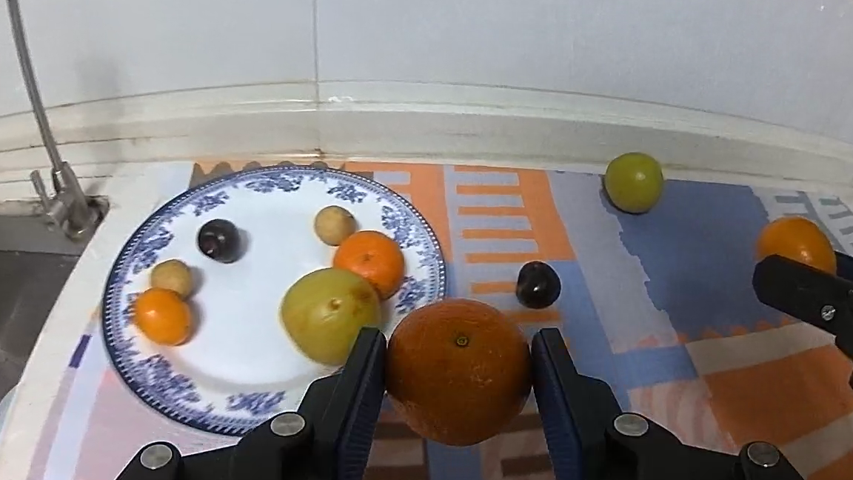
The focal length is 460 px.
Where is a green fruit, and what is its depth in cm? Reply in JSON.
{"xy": [632, 182], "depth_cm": 33.5}
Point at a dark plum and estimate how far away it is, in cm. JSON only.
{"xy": [538, 284], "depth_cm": 26.1}
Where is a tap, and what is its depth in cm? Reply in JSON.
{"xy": [67, 192], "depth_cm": 27.1}
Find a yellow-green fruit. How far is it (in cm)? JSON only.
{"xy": [331, 314], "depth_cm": 19.8}
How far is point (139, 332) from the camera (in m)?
0.208
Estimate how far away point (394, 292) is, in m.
0.256
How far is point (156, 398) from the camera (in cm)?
17.8
